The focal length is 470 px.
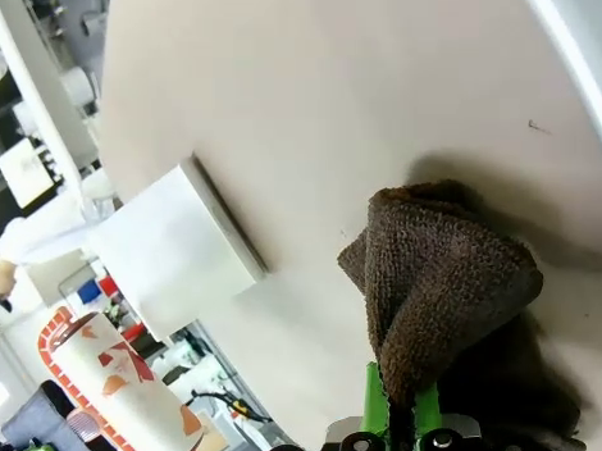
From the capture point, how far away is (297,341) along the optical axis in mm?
380

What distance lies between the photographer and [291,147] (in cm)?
21.6

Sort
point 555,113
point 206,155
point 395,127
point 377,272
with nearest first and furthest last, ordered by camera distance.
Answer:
point 555,113 → point 377,272 → point 395,127 → point 206,155

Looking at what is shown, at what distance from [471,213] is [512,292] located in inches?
1.68

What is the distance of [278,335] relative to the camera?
1.360 ft

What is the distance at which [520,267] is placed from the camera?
0.106m

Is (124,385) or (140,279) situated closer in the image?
(124,385)

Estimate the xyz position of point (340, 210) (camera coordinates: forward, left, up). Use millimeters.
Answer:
(211, -18, 7)

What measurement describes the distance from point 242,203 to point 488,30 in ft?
0.717

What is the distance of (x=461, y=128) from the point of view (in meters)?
0.131

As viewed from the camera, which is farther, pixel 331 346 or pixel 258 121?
pixel 331 346

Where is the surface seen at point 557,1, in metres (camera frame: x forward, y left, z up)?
(0.065, -0.043, 0.039)

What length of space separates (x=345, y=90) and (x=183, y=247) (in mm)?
196

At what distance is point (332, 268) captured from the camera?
25.1 cm

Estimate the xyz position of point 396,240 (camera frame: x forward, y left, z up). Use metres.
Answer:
(0.122, -0.025, -0.004)

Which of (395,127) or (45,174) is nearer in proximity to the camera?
(395,127)

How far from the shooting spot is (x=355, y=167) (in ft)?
0.604

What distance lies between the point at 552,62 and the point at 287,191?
16.4 cm

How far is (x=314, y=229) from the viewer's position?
24.2 centimetres

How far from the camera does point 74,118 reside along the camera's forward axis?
1.444 metres

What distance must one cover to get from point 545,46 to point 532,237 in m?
0.059

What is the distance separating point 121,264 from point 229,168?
0.373 feet

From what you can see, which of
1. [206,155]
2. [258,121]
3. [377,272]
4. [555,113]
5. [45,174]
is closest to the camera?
[555,113]
